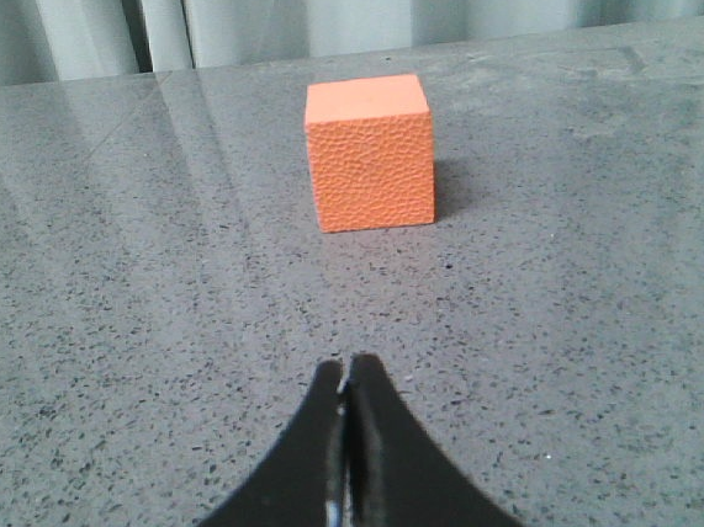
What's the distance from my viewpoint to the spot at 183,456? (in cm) Around 20.5 centimetres.
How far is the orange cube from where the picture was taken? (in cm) Around 29.1 centimetres.
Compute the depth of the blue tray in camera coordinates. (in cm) Can't see any blue tray.
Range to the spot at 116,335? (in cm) Around 26.5 centimetres.
